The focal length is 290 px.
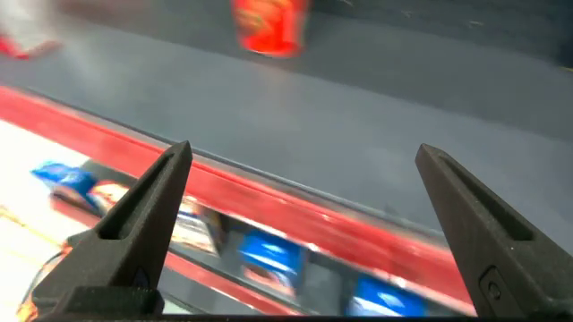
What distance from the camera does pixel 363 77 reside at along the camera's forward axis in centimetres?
31.8

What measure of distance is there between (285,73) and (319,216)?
0.563ft

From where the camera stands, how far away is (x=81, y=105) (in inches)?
11.51

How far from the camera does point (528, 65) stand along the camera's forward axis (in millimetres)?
335

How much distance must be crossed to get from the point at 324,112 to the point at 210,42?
18.4 cm

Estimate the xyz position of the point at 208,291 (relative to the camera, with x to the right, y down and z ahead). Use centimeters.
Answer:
(-21.7, 36.7, 80.7)

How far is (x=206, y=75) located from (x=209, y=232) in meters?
0.30

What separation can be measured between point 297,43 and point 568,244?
31.7cm

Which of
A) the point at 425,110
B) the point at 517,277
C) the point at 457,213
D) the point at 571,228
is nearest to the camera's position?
the point at 517,277

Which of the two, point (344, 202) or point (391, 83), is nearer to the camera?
point (344, 202)

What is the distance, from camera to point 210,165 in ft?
0.81

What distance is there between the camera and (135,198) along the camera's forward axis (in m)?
0.09

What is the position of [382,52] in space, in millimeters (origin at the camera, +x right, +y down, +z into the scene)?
(115, -129, 349)

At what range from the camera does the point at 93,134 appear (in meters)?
0.28

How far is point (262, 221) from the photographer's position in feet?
0.84

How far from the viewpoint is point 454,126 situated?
274 mm

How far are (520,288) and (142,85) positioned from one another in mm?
340

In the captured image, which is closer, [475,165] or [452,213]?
[452,213]

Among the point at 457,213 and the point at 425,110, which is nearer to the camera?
the point at 457,213

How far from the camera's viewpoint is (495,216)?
3.37 inches

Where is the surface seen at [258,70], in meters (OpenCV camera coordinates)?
(-0.031, -0.100, 0.327)

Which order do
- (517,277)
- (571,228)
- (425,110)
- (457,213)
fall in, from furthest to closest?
(425,110) > (571,228) > (457,213) > (517,277)

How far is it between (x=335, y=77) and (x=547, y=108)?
0.21 m
